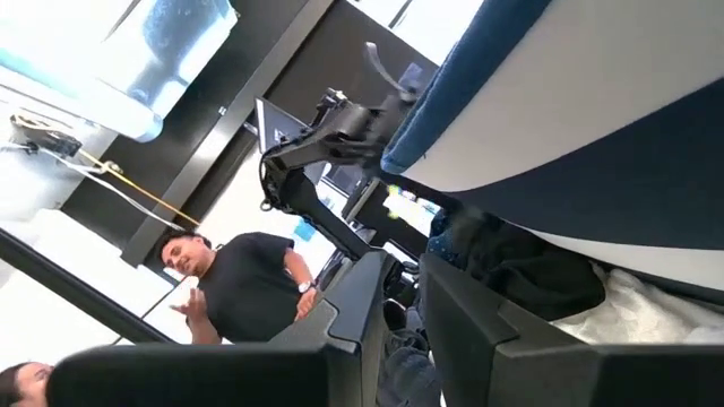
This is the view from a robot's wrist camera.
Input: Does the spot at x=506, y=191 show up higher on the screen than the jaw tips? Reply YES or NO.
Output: YES.
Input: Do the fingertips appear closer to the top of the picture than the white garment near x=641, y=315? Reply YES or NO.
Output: YES.
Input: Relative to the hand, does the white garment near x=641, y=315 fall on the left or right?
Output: Right, as far as I can tell.
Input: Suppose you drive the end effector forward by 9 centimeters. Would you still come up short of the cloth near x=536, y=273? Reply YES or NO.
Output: YES
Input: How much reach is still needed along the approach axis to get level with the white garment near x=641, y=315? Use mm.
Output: 107 millimeters along the approach axis.
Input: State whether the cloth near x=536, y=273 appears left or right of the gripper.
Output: Going by the photo, right.
